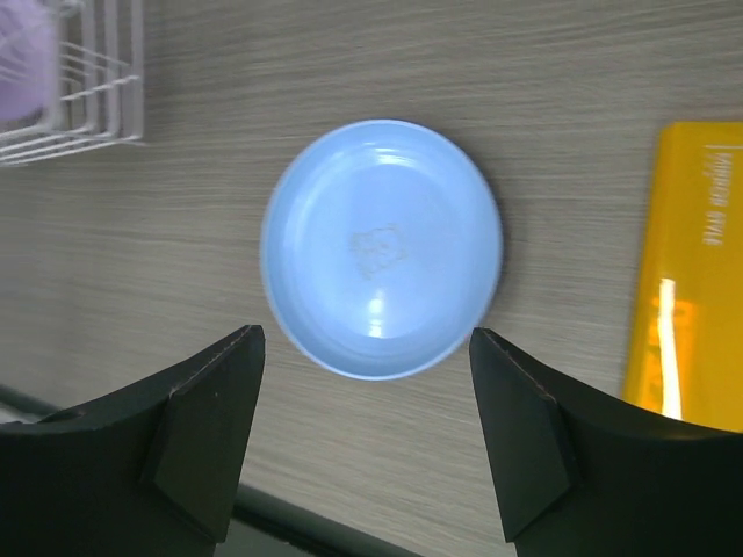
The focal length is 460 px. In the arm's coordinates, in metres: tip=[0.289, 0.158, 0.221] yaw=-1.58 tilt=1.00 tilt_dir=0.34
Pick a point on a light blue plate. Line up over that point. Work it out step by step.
Light blue plate: pixel (383, 238)
Where the gripper would land: (499, 312)
Error right in the picture ≈ -0.089 m
Error up in the picture ≈ 0.057 m
Picture right, in the arm's axes = (cos(yaw), sin(yaw)) = (cos(-1.58), sin(-1.58)) = (-0.009, -1.000)
Picture up, in the arm's axes = (-sin(yaw), cos(yaw)) = (1.000, -0.009)
Move = error right × picture right + error up × picture up = -0.089 × (-0.009, -1.000) + 0.057 × (1.000, -0.009) = (0.058, 0.088) m
Target = tip + move = (0.289, 0.158) + (0.058, 0.088) = (0.347, 0.246) m
Distance to move = √(0.058² + 0.088²) = 0.105 m
Lined up before moving (within 0.02 m)? 0.105 ≥ 0.02, so no
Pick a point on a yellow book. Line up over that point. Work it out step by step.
Yellow book: pixel (685, 362)
Where the gripper would land: (499, 312)
Error right in the picture ≈ 0.112 m
Error up in the picture ≈ -0.026 m
Picture right, in the arm's axes = (cos(yaw), sin(yaw)) = (cos(-1.58), sin(-1.58)) = (-0.009, -1.000)
Picture up, in the arm's axes = (-sin(yaw), cos(yaw)) = (1.000, -0.009)
Move = error right × picture right + error up × picture up = 0.112 × (-0.009, -1.000) + (-0.026) × (1.000, -0.009) = (-0.027, -0.112) m
Target = tip + move = (0.289, 0.158) + (-0.027, -0.112) = (0.262, 0.046) m
Distance to move = √((-0.027)² + (-0.112)²) = 0.115 m
Lined up before moving (within 0.02 m)? 0.115 ≥ 0.02, so no
